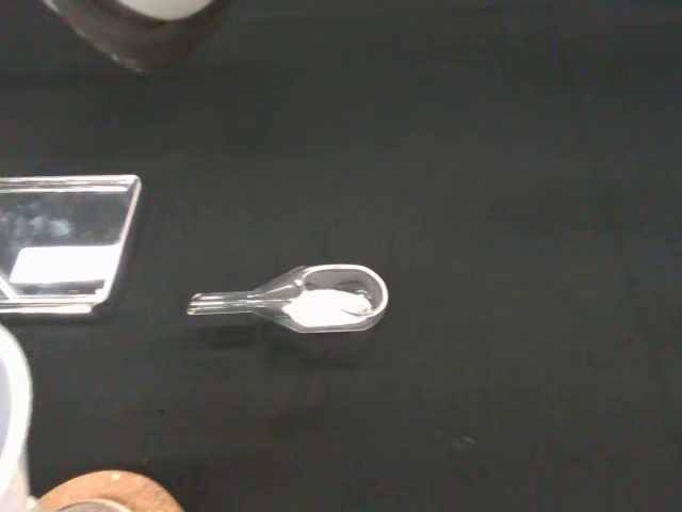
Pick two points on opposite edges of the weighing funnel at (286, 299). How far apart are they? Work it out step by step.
Actual span ~ 10.9 cm
Edge pixels: (189, 301), (388, 297)
Span in the image = sqrt((388 - 189)**2 + (301 - 297)**2) = 199 px
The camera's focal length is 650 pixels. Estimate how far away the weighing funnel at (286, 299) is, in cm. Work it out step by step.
Depth = focal length * actual span / span in the image = 650 * 10.9 / 199 = 35.6 cm
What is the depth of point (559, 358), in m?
0.336
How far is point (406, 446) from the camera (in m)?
0.312
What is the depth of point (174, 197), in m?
0.417
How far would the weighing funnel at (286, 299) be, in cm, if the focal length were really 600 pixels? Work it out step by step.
Depth = focal length * actual span / span in the image = 600 * 10.9 / 199 = 32.9 cm
